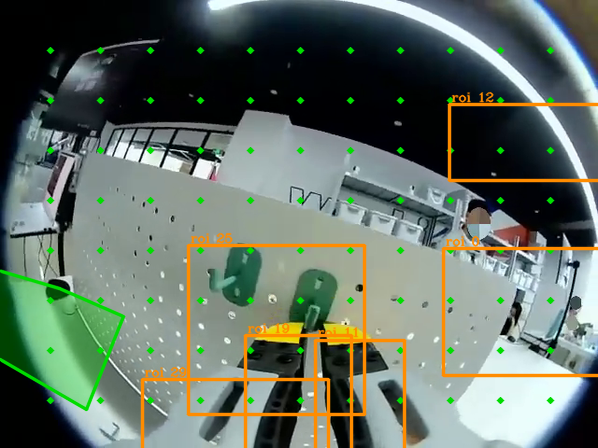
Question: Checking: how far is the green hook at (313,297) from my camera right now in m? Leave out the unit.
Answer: 0.12

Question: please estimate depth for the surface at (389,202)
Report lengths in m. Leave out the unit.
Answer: 2.53

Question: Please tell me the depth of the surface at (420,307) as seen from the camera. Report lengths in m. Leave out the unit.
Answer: 0.11

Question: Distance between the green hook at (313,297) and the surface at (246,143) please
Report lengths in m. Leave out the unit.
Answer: 2.85

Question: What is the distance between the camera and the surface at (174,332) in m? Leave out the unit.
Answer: 0.13

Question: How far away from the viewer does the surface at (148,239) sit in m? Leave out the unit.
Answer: 0.14

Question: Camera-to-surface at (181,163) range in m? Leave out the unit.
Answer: 3.30

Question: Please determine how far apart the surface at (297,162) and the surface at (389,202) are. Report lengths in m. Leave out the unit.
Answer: 1.38

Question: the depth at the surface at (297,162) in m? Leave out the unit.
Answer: 2.64

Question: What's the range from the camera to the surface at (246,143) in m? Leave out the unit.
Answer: 2.52

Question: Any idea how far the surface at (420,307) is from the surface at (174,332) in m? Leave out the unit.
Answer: 0.21

